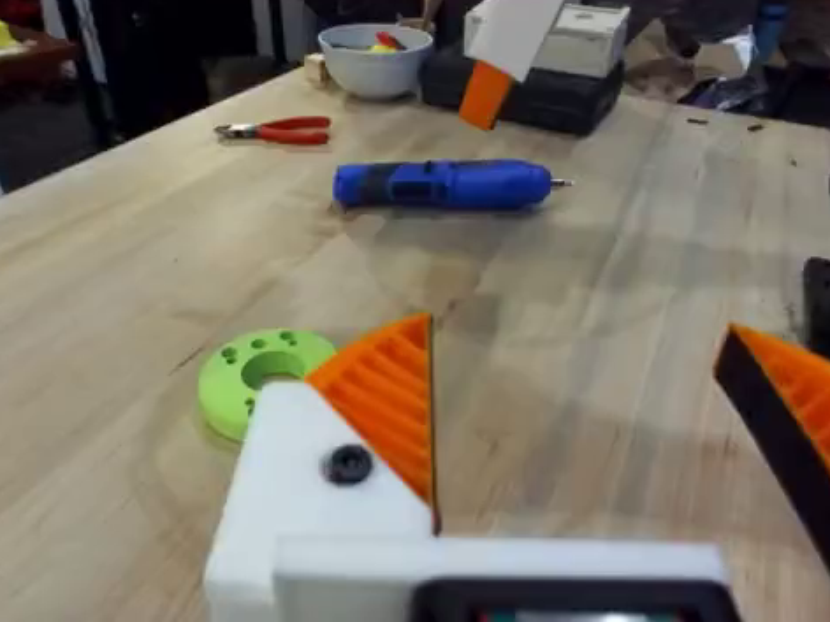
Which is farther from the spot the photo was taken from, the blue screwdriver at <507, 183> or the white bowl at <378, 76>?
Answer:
the white bowl
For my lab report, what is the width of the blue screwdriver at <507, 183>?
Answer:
about 4.2 cm
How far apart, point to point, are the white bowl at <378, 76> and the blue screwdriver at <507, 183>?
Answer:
about 32.1 cm
